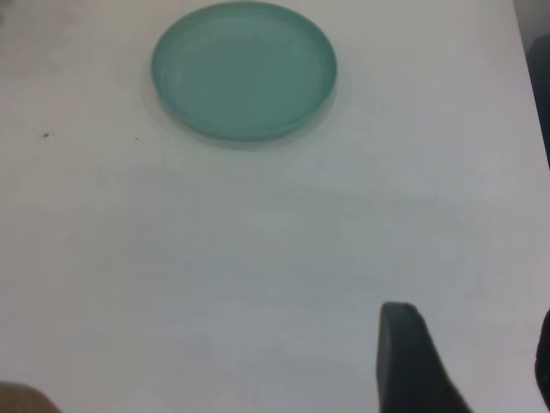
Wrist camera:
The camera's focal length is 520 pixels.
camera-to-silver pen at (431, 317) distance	not visible
far object the spot at (285, 369) vs the spot at (383, 29)	the spot at (383, 29)
